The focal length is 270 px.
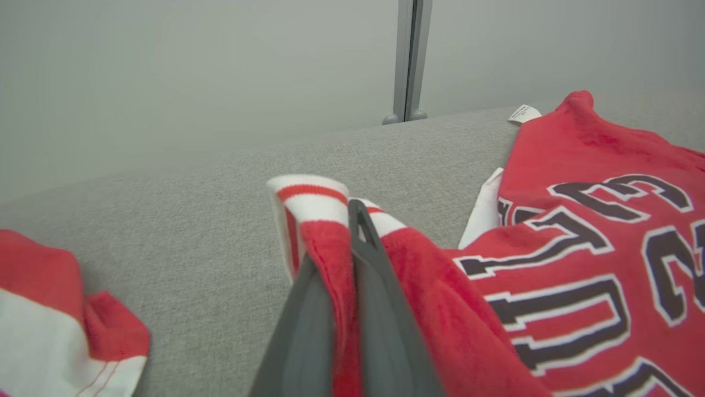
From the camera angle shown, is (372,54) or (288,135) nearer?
(372,54)

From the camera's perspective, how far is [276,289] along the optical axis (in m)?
0.154

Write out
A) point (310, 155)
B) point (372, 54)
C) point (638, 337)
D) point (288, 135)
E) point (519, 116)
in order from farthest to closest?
1. point (288, 135)
2. point (372, 54)
3. point (519, 116)
4. point (310, 155)
5. point (638, 337)

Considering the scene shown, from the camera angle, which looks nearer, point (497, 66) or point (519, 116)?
point (519, 116)

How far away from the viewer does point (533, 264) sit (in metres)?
0.110

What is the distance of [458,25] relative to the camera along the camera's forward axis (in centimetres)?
53.1

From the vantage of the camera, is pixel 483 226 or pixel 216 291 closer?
pixel 216 291

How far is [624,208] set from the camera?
126 millimetres

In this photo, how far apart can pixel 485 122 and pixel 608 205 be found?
206mm

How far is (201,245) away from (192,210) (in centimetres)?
4.7

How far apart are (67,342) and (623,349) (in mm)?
230

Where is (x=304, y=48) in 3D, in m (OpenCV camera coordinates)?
(-0.088, -0.267, 0.498)

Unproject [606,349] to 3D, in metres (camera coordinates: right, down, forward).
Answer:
(0.092, 0.057, 0.092)

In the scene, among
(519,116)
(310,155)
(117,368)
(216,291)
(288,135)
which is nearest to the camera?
(117,368)

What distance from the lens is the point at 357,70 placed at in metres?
0.544

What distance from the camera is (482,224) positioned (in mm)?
179

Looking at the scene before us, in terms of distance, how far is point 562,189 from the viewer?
14.5 cm

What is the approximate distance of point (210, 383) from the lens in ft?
0.392

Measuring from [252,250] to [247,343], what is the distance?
0.197 ft

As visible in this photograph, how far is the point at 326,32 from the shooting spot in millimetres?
489

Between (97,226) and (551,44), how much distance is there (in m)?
0.850

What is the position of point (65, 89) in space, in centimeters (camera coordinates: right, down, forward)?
(-50.5, -18.1, 44.6)
